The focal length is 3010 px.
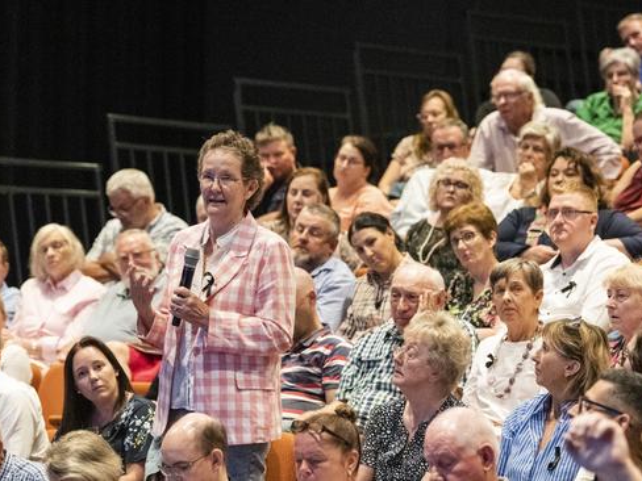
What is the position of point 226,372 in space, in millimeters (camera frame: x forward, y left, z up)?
(7984, 250, -351)

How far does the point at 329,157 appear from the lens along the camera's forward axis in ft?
61.0

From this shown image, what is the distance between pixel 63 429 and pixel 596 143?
16.0 ft

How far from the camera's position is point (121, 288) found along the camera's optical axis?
1305 centimetres

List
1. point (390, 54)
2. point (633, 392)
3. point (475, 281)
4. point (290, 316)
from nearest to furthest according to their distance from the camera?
point (633, 392) → point (290, 316) → point (475, 281) → point (390, 54)

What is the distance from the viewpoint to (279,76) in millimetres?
19172

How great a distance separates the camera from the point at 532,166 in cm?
1315

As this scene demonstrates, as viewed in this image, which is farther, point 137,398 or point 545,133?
point 545,133

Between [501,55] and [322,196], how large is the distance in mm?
4303

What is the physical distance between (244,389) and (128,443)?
1544mm

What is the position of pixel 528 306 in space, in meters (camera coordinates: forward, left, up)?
(9.67, -0.67, -0.21)

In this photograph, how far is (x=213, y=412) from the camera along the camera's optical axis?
7927 millimetres

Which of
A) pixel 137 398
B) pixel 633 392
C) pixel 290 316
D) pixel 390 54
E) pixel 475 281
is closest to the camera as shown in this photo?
pixel 633 392

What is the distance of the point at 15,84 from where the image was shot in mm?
17865

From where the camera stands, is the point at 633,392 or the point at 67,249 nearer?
the point at 633,392

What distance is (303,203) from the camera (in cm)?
1370

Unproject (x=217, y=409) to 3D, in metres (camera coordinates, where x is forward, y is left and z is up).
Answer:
(7.93, 0.27, -0.45)

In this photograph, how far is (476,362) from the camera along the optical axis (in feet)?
32.1

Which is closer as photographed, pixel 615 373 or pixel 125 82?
pixel 615 373

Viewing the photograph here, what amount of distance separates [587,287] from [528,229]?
1.86 meters

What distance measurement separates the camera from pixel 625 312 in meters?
9.20

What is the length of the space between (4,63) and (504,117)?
4392 millimetres

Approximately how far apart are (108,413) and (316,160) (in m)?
8.97
